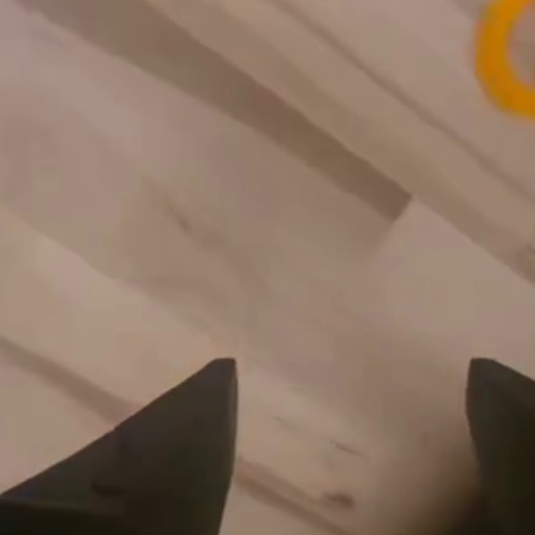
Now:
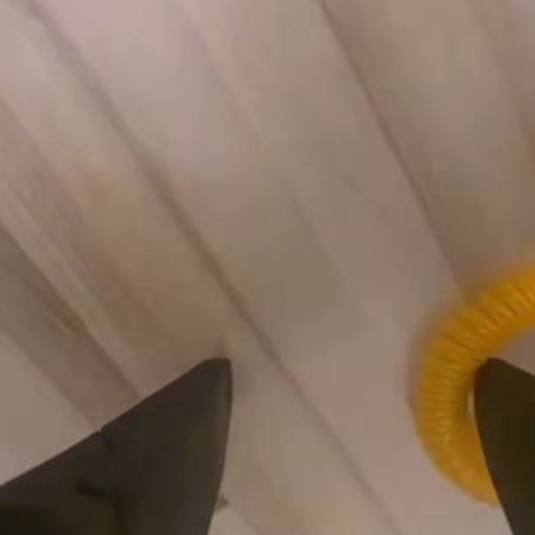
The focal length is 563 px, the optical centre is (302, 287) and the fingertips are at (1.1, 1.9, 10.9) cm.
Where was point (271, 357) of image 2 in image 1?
[383, 86]
